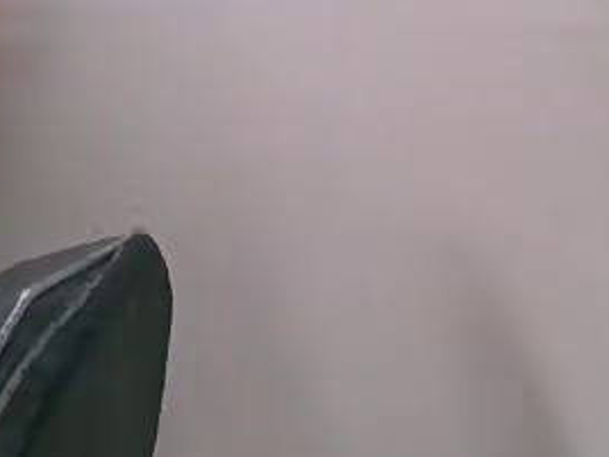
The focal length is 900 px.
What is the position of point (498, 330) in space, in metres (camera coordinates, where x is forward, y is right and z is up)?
(0.173, 0.038, -0.020)

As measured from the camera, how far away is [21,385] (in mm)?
67

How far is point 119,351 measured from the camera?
0.083m

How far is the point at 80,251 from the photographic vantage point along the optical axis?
3.40 inches

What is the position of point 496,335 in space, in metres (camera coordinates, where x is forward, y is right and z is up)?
(0.172, 0.038, -0.021)

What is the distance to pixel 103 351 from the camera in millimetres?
79

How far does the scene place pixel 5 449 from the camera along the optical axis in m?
0.063

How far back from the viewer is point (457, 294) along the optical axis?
17.8 centimetres

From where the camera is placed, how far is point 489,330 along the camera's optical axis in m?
0.173

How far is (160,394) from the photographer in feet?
0.313

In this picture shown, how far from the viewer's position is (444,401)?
0.160m
